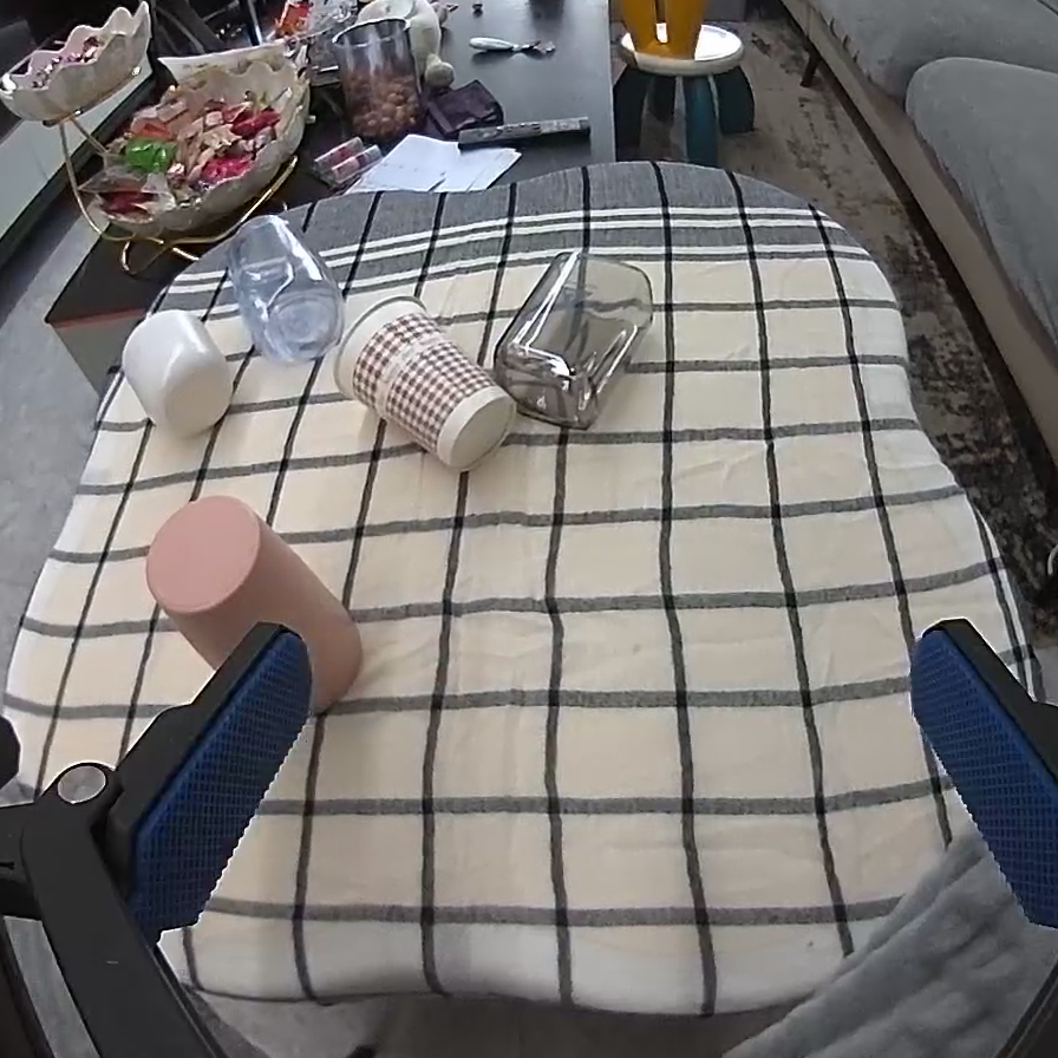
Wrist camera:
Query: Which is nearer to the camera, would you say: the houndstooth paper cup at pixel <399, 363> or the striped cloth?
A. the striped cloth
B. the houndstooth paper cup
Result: A
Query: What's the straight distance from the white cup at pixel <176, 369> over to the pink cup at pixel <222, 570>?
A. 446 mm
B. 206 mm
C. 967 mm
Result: B
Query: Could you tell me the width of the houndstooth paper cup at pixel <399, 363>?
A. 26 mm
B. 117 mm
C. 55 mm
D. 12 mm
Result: C
